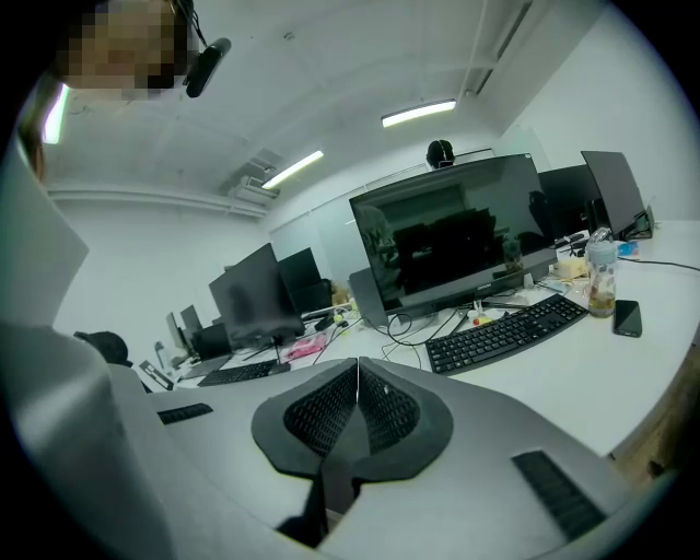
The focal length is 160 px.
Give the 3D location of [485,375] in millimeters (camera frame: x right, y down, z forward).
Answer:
(250, 187, 248)

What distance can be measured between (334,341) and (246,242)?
11.295 feet

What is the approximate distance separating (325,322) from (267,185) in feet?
8.998

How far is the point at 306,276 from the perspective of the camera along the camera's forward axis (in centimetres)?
98.8

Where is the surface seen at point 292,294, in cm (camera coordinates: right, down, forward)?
(-43.5, 9.8, 106.7)

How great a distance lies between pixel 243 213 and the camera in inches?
112.47

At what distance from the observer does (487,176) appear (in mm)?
348

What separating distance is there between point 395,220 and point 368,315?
0.383 metres

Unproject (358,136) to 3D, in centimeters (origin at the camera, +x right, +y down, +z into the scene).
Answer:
(1.9, -274.7, 255.8)

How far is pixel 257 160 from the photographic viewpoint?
226.3 centimetres

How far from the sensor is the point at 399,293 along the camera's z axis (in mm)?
469

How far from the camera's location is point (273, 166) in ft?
7.110

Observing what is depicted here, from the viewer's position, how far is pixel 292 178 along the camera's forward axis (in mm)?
3012

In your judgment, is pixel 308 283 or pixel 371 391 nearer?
pixel 371 391

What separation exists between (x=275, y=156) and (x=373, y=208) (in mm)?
3422

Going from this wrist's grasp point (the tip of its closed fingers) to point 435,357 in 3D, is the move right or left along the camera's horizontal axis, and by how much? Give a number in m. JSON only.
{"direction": "right", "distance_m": 0.188}

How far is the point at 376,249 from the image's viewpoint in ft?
1.499

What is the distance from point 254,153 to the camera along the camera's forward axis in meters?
2.190

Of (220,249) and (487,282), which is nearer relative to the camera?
(487,282)

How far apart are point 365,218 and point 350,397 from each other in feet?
1.420

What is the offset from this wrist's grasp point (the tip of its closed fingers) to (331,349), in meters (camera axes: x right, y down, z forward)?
(-0.090, 0.213, 0.497)

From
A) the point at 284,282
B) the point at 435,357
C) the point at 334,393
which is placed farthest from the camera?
the point at 284,282

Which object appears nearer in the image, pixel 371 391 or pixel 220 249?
pixel 371 391

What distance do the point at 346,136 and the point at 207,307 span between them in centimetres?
391.9

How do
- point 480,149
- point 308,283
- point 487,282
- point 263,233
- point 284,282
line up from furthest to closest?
point 263,233 → point 480,149 → point 308,283 → point 284,282 → point 487,282

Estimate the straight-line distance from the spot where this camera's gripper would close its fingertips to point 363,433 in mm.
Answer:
247

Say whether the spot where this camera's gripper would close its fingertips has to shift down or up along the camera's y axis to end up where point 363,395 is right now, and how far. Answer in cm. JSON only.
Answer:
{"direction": "down", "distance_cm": 2.0}
